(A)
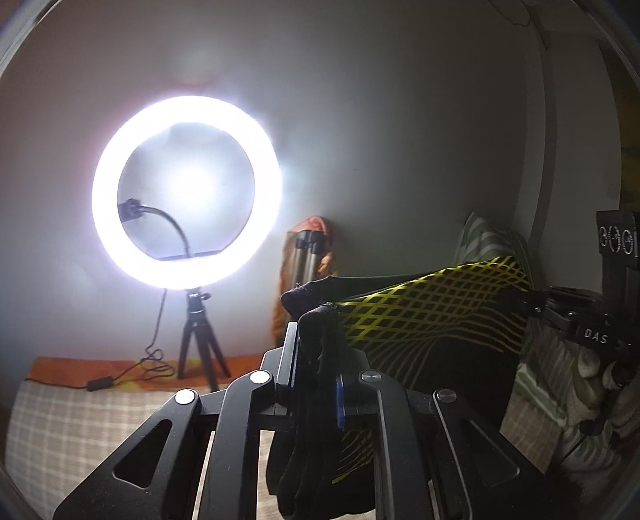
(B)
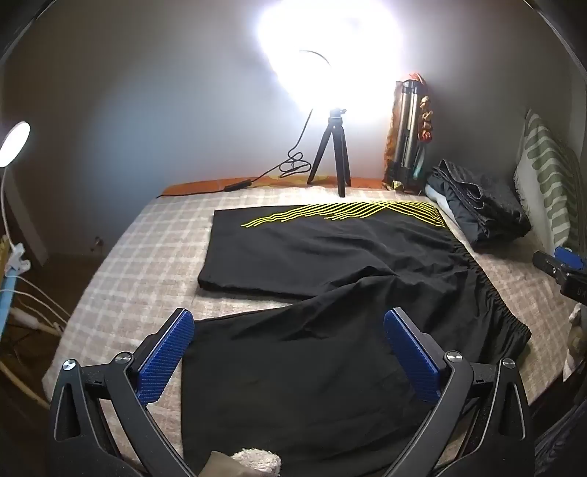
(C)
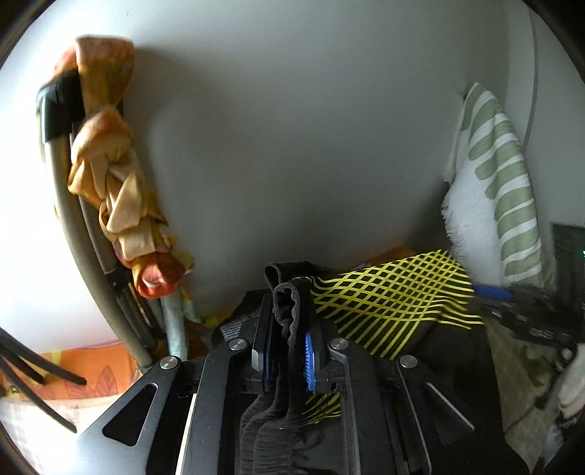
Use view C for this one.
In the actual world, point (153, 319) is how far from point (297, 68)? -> about 9.5 inches
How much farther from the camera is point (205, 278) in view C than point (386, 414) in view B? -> 3.0 inches
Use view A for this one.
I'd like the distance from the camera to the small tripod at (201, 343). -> about 13.8 inches
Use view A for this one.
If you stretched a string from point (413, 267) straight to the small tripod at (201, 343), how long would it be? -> about 21.8 inches
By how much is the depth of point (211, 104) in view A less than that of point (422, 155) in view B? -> 9.3 inches
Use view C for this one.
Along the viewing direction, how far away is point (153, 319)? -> about 6.1 inches
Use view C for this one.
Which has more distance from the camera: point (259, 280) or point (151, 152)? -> point (259, 280)
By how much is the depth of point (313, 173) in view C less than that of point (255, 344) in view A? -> 10.8 inches
